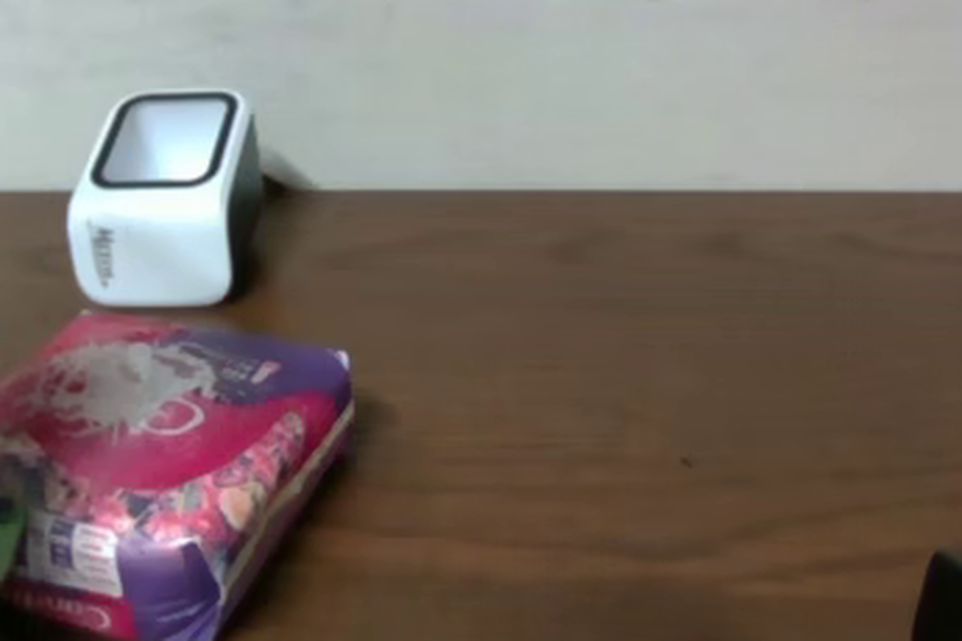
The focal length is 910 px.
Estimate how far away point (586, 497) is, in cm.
35.3
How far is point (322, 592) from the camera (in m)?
0.319
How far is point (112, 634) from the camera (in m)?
0.290
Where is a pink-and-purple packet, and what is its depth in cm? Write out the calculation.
Pixel: (157, 438)
Endpoints: (26, 609), (211, 330)
Apparent size = √((211 − 26)² + (609 − 330)²) = 335 px
Real size ≈ 11.8 cm
Depth = focal length × real size / apparent size = 910 × 11.8 / 335 = 32.1 cm
